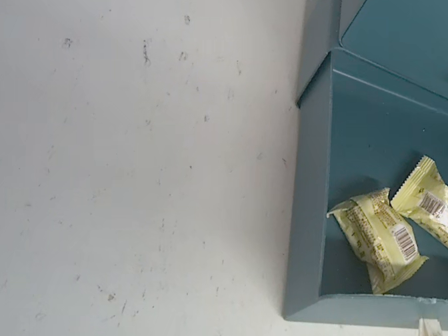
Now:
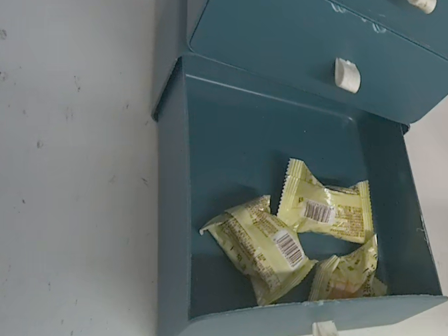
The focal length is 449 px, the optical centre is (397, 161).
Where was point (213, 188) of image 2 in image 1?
[343, 175]
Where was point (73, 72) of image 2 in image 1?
[233, 57]
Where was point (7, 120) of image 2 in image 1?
[182, 94]
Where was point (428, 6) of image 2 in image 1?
out of view
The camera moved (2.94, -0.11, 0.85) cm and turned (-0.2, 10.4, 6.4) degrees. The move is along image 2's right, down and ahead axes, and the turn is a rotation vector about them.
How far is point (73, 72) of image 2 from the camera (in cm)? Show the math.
In image 1: (233, 57)
Lens distortion: small, but non-square pixels can throw off triangulation
Estimated depth ≈ 31.5 cm
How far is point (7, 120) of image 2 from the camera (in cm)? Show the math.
In image 1: (182, 94)
Lens distortion: small, but non-square pixels can throw off triangulation
Estimated depth ≈ 27.5 cm
